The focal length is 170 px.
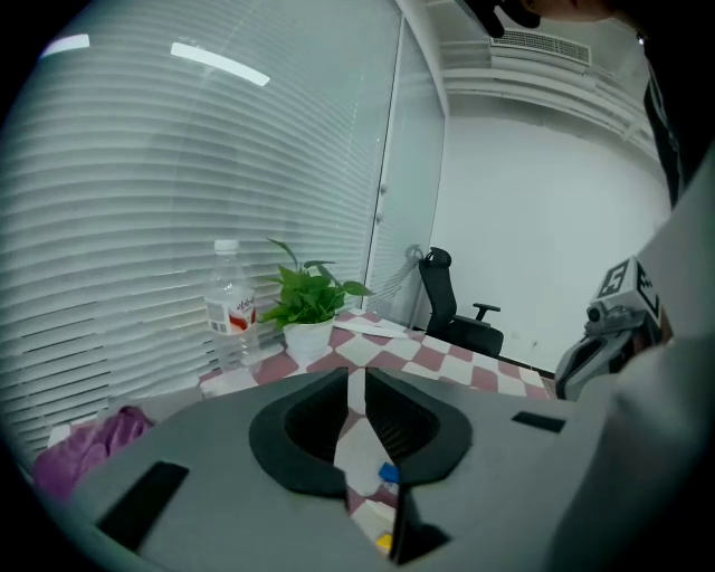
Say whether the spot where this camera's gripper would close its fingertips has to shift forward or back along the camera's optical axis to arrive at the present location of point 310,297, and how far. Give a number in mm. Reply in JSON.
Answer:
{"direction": "forward", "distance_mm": 154}

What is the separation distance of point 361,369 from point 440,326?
113.9 cm

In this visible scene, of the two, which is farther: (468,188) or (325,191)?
(468,188)

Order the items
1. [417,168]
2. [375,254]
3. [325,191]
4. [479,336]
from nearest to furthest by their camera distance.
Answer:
[325,191] → [375,254] → [417,168] → [479,336]

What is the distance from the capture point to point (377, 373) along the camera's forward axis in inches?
3.97

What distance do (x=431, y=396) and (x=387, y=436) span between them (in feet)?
0.154

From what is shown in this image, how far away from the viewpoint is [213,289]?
0.180 meters

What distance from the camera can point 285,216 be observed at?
324 millimetres

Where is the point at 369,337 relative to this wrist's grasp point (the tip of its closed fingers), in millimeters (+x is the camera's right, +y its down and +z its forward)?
(18, 87, 321)

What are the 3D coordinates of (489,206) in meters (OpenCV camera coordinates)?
(1.253, -0.758, 1.295)

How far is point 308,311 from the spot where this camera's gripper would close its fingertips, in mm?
191

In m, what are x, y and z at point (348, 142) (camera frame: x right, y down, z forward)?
(-0.032, -0.402, 0.392)

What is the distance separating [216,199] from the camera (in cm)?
20.7

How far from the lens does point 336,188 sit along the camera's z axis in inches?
16.40

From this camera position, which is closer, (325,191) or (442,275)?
(325,191)

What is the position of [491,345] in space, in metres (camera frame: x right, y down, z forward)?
(0.984, 0.457, 1.033)

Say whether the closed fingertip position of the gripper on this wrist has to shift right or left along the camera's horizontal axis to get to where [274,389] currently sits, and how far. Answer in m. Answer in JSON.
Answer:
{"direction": "left", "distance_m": 0.053}

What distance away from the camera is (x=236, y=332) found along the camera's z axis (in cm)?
19.6

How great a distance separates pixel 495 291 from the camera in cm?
140.1

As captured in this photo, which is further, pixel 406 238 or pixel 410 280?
pixel 410 280

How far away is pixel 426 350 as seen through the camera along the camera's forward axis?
402mm

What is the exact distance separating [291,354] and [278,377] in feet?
0.200

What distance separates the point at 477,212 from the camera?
135.3 cm

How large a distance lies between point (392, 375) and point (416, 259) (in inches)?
51.63

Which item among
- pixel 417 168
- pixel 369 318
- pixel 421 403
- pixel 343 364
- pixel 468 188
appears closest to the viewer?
pixel 421 403

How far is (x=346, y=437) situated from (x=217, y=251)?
300 mm

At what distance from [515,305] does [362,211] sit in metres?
1.806
